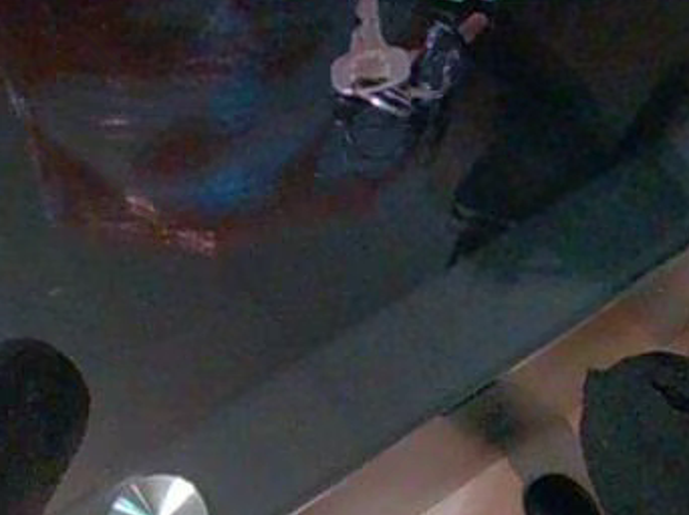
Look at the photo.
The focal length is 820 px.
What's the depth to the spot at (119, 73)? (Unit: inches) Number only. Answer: 12
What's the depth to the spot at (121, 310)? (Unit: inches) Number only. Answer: 10
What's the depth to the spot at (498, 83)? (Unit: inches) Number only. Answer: 12
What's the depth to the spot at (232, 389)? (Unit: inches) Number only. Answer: 10
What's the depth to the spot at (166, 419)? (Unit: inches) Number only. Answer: 10
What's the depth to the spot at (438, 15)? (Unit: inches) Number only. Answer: 13
